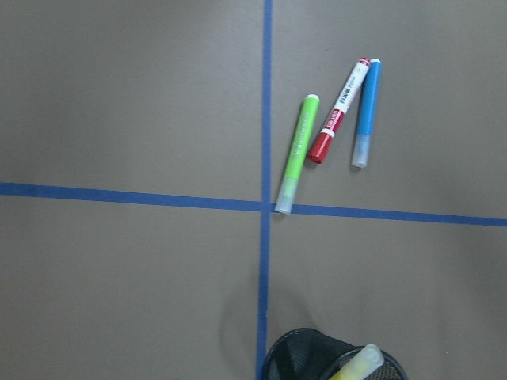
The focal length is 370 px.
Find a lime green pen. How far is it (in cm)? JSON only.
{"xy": [310, 104], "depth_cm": 39.3}
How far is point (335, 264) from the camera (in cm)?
38.6
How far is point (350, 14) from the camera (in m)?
0.447
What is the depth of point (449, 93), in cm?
48.4
